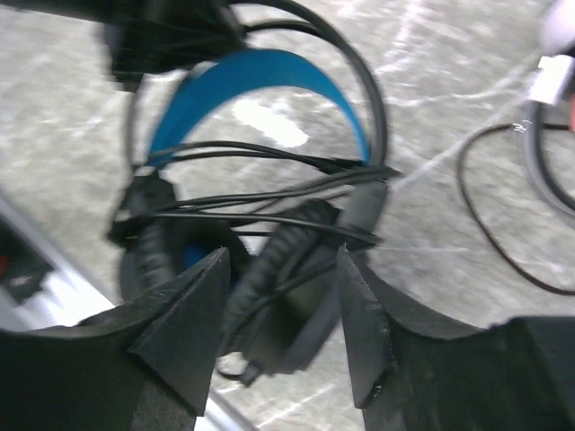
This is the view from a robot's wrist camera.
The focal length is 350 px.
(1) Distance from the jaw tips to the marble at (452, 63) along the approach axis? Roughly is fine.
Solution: about 0.25 meters
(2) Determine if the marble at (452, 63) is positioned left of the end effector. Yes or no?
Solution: no
